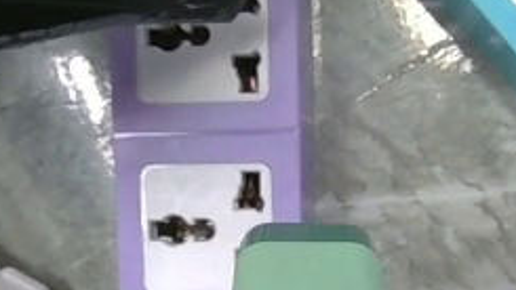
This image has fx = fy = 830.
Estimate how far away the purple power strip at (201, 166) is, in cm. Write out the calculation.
Physical size: about 4.8 cm
Edges: (116, 166), (304, 166)
Apparent size = 304 - 116 = 188 px
Distance from the camera = focal length * physical size / apparent size = 830 * 4.8 / 188 = 21.2 cm
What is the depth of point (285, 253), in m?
0.150
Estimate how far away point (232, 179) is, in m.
0.211
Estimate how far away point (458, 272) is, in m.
0.240
